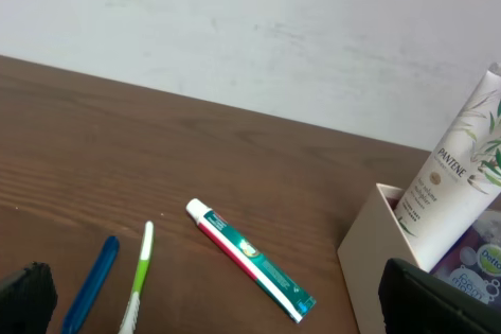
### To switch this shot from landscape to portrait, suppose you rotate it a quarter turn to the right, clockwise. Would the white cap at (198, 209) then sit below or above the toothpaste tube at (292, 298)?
above

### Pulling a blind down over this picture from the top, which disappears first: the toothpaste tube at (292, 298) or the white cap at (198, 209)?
the white cap

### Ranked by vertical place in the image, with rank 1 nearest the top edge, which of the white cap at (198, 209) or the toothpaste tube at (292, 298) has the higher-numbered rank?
the toothpaste tube

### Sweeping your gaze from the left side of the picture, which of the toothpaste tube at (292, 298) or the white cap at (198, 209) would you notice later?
the toothpaste tube

